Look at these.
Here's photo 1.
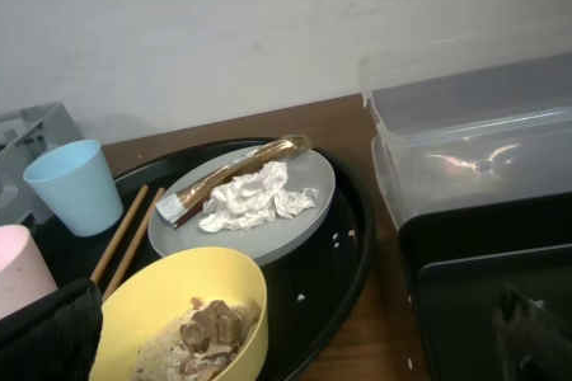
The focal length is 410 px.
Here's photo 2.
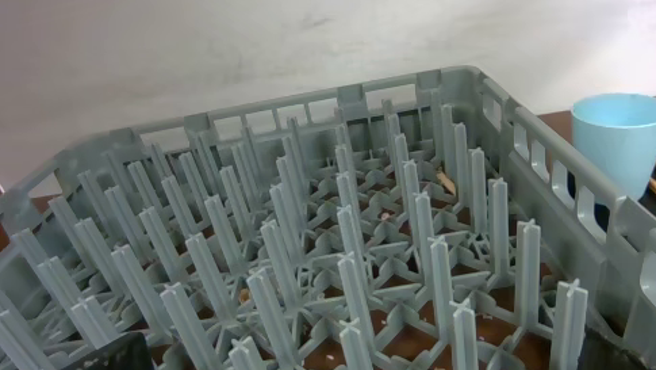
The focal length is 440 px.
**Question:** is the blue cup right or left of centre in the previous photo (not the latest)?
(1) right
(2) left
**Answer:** 2

